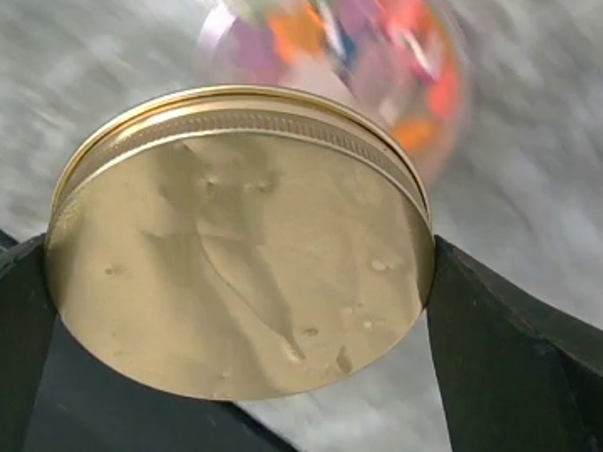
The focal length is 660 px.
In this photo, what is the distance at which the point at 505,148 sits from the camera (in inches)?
9.85

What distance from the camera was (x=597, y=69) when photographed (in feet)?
0.761

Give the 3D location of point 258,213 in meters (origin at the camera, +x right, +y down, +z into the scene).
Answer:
(-0.008, -0.003, 0.126)

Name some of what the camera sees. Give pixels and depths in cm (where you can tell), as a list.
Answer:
- blurred round clear container [344, 51]
- round gold metal lid [243, 293]: 13.5 cm

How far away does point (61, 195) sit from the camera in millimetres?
129

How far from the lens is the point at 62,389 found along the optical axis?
34.7 centimetres

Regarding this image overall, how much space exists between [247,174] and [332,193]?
17 millimetres

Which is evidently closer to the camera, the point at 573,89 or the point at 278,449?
the point at 573,89

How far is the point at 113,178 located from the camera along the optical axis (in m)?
0.120

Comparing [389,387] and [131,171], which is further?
[389,387]

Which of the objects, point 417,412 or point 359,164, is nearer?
point 359,164

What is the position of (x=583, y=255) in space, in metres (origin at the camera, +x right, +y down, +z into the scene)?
(0.109, 0.011, 0.263)

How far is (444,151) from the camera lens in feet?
0.790

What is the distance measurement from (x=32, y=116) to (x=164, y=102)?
0.617 ft

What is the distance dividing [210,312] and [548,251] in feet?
0.565

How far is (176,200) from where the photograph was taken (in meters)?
0.123

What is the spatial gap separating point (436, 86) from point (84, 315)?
0.460 feet

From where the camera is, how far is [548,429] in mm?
86
